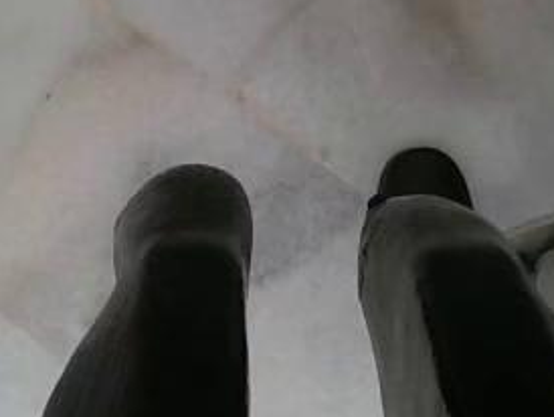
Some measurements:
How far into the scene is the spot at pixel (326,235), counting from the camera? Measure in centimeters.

64.9 cm

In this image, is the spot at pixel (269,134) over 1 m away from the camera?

no

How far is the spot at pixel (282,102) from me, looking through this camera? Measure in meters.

0.639 m

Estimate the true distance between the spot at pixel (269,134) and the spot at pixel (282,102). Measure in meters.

0.027 m

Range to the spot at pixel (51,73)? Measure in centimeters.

64.5 cm

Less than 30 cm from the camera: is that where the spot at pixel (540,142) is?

no

